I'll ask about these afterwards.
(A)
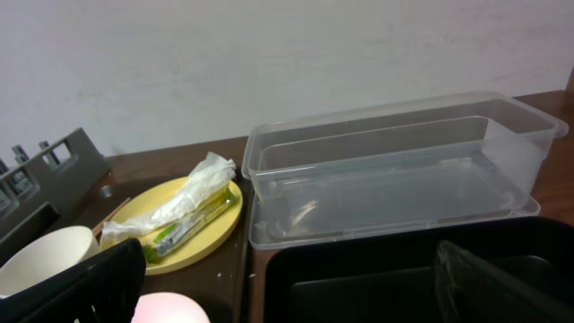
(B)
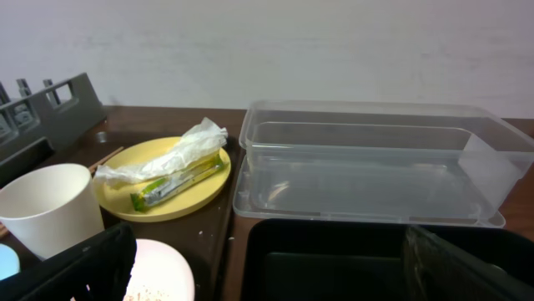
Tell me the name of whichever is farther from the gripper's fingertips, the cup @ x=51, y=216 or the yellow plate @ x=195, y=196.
The yellow plate.
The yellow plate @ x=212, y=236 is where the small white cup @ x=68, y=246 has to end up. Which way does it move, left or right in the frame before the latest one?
Right.
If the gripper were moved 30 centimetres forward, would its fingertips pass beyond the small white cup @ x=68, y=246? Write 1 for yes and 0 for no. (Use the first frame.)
1
